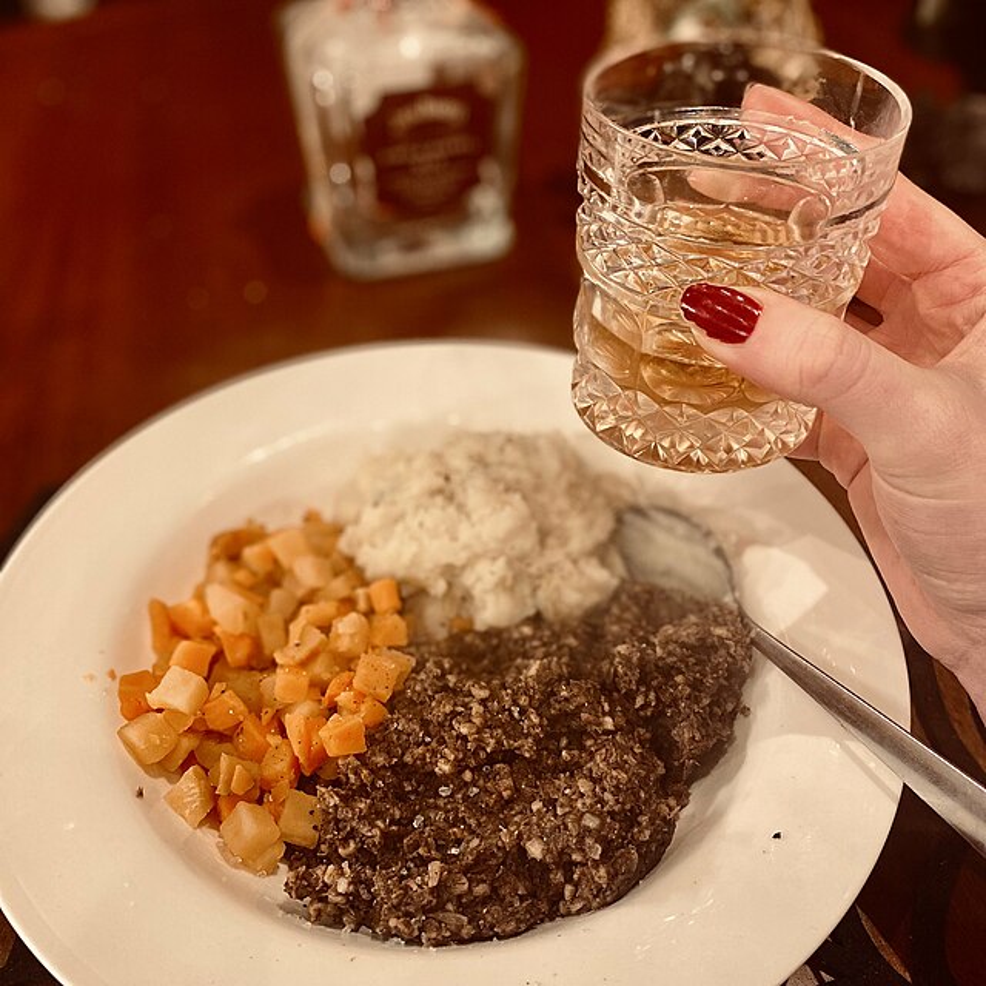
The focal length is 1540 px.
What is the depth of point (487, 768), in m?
0.397
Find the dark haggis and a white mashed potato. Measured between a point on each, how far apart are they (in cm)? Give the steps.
Dark haggis: pixel (527, 774), depth: about 39.6 cm
White mashed potato: pixel (489, 527), depth: about 45.5 cm
Offset across the image: about 6.3 cm
Depth offset = 45.5 - 39.6 = 5.9 cm
Total distance = sqrt(offset across the image^2 + depth offset^2) = sqrt(6.3^2 + 5.9^2) = 8.6 cm
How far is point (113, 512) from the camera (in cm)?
46.0
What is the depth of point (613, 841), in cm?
38.2
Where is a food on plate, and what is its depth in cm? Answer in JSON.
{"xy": [438, 697], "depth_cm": 41.1}
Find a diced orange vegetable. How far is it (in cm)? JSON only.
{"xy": [265, 681], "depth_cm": 42.9}
